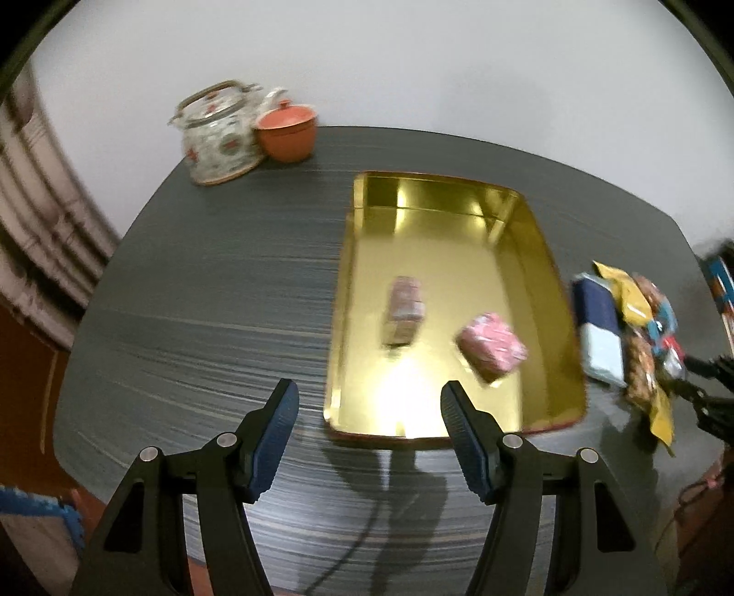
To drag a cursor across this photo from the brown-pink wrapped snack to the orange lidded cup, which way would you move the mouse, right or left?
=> left
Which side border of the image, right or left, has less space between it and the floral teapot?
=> left
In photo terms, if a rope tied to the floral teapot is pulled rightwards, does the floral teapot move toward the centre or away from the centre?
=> toward the centre
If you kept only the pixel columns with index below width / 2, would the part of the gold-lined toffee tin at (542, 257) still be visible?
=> no
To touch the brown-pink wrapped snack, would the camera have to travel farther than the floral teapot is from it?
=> no
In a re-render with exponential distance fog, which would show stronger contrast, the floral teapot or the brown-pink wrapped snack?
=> the brown-pink wrapped snack
